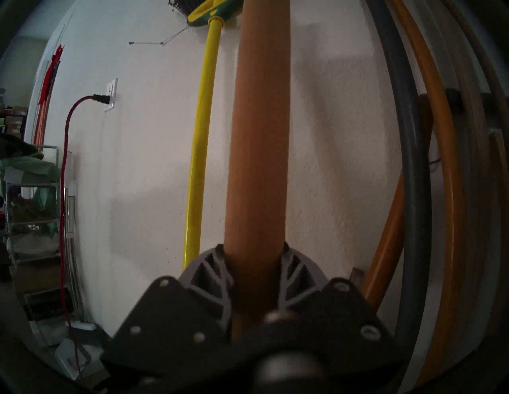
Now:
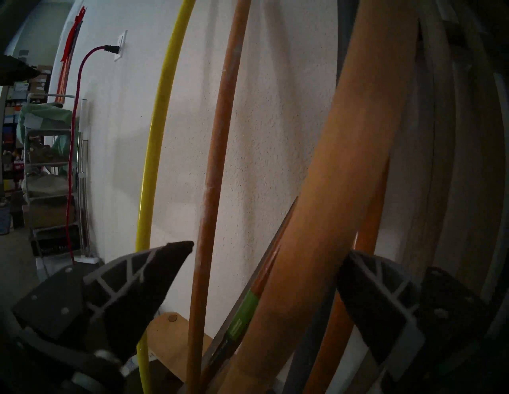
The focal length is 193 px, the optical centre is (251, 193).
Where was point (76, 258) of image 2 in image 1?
[72, 323]
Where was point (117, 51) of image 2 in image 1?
[107, 101]
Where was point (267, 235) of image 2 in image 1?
hidden
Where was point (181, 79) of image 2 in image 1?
hidden
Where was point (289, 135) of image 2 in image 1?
[334, 205]
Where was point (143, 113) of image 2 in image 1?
[148, 175]
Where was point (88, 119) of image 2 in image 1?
[73, 174]
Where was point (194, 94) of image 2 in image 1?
[216, 159]
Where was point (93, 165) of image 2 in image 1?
[82, 225]
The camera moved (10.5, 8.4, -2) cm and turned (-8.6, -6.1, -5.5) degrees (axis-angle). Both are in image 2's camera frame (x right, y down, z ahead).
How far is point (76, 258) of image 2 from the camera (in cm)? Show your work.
In image 1: (72, 323)
Lens distortion: too large to triangulate
Estimated depth: about 90.7 cm
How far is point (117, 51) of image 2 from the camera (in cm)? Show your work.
In image 1: (107, 101)
Lens distortion: too large to triangulate
Estimated depth: about 59.8 cm
